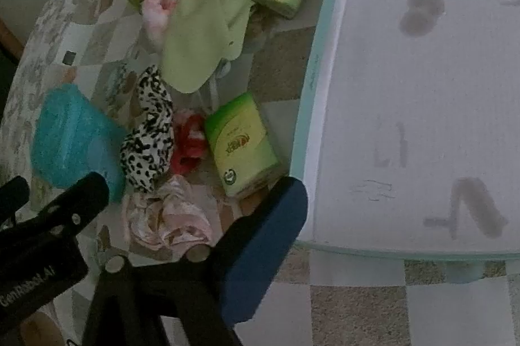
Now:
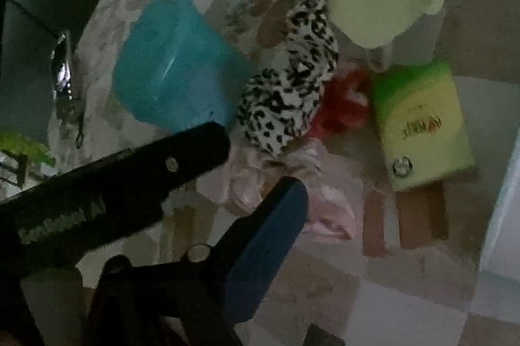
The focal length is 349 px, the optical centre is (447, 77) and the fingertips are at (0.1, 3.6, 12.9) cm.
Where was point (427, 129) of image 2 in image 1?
[240, 145]
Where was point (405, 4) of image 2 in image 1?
[209, 56]
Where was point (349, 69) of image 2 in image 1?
[188, 115]
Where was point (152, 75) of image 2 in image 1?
[58, 151]
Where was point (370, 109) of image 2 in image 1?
[206, 141]
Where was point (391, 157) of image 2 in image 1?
[222, 171]
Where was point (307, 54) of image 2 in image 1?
[154, 108]
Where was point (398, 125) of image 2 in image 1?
[223, 146]
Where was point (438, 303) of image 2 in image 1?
[288, 282]
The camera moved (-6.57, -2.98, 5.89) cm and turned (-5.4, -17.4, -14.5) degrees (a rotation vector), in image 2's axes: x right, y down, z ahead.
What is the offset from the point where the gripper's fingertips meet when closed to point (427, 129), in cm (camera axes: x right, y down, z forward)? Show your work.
Match in image 1: (240, 145)
Lens distortion: too large to triangulate
Depth by eye ≈ 17.6 cm
Right of the camera = (x - centre x) * depth / focal length = (427 - 447) * 17.6 / 349 = -1.0 cm
Down from the camera = (y - centre y) * depth / focal length = (129 - 77) * 17.6 / 349 = 2.6 cm
From the fingertips = (right, down, depth) - fingertips = (-1.0, 2.6, 17.6) - (0.1, 3.6, 12.9) = (-1.1, -1.0, 4.7) cm
Between the fingers? no
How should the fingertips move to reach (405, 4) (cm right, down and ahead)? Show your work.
Match in image 1: (209, 56)
Lens distortion: too large to triangulate
Depth by eye ≈ 17.6 cm
Right of the camera = (x - centre x) * depth / focal length = (405 - 447) * 17.6 / 349 = -2.1 cm
Down from the camera = (y - centre y) * depth / focal length = (4 - 77) * 17.6 / 349 = -3.7 cm
From the fingertips = (right, down, depth) - fingertips = (-2.1, -3.7, 17.6) - (0.1, 3.6, 12.9) = (-2.2, -7.3, 4.7) cm
Between the fingers? no
